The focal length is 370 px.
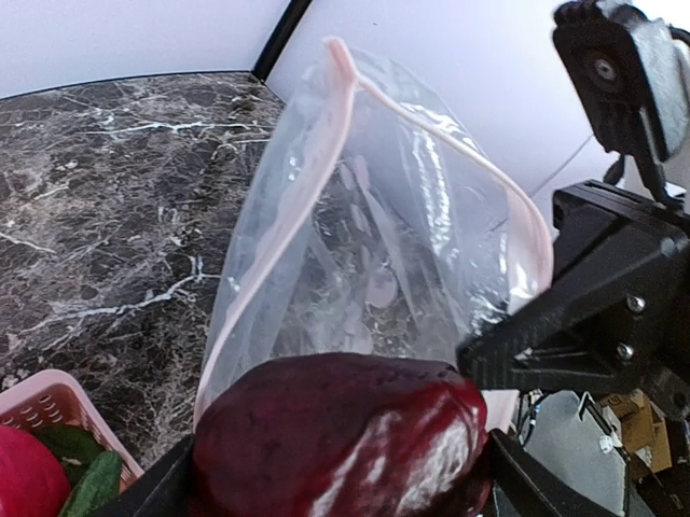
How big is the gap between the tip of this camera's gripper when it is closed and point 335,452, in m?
0.031

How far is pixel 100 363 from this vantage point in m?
0.255

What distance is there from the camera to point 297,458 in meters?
0.067

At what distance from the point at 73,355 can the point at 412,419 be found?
29.1 cm

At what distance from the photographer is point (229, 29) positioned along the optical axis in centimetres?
59.8

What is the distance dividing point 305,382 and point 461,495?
0.152 ft

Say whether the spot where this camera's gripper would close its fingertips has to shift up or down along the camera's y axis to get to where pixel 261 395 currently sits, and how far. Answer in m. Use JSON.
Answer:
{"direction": "up", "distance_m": 0.023}

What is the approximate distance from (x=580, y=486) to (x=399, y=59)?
0.851m

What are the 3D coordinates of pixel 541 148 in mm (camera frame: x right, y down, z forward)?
(351, -190, 543)

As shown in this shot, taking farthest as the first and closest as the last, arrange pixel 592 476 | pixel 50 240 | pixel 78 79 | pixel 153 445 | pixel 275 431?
pixel 592 476 > pixel 78 79 > pixel 50 240 > pixel 153 445 > pixel 275 431

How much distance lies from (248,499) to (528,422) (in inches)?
21.68

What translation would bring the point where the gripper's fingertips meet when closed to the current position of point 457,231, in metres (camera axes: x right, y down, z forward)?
(0.035, -0.063, 0.017)

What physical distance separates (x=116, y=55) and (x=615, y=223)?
2.132ft

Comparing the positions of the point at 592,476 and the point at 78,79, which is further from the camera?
the point at 592,476

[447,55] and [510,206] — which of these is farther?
[447,55]

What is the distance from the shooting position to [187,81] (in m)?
0.563

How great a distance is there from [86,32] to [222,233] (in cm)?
38.1

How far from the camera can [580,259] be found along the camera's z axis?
0.348ft

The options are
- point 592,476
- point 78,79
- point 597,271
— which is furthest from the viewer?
point 592,476

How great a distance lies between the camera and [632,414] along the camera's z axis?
2.240 meters

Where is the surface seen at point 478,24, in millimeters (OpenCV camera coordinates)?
(247, -408, 518)

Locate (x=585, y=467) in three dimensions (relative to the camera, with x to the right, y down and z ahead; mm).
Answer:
(468, 389, 505)

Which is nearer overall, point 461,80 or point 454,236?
point 454,236

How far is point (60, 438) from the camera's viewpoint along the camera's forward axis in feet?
0.548

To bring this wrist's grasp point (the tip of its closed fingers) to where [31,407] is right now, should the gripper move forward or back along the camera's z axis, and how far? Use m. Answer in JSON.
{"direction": "forward", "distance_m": 0.062}

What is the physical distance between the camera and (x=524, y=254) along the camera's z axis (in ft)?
0.343

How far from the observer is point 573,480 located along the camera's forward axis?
0.468 metres
